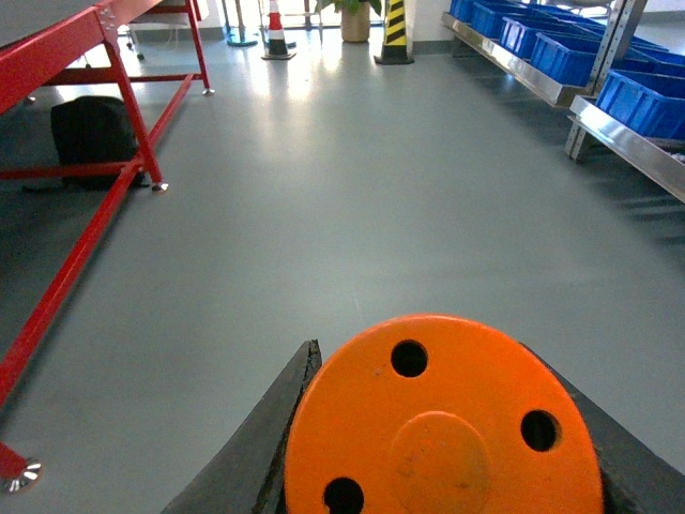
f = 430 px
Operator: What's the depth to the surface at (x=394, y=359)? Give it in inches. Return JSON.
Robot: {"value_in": 2.7}
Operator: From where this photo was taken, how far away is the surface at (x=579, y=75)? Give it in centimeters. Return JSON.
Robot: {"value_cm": 217.7}
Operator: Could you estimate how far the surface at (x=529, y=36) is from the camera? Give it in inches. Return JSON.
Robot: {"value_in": 96.7}
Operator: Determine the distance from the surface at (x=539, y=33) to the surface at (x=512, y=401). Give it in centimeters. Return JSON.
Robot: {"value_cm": 281.1}
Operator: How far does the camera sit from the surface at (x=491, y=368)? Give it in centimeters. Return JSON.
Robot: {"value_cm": 6.6}
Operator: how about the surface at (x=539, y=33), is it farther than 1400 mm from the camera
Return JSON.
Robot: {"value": true}
